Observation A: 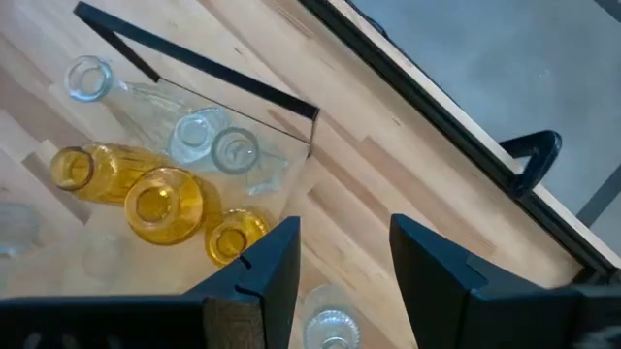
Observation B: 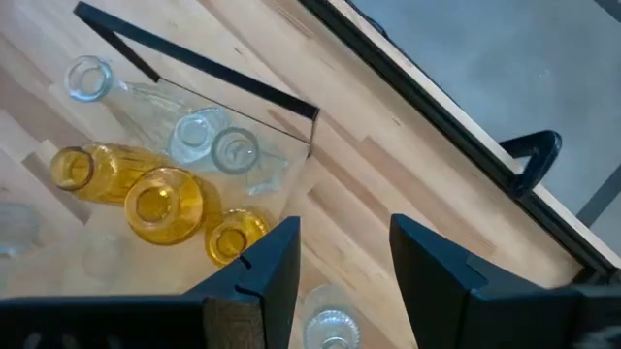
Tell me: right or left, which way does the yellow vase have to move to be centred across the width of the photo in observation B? Right.
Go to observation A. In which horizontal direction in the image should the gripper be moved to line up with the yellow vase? Left.
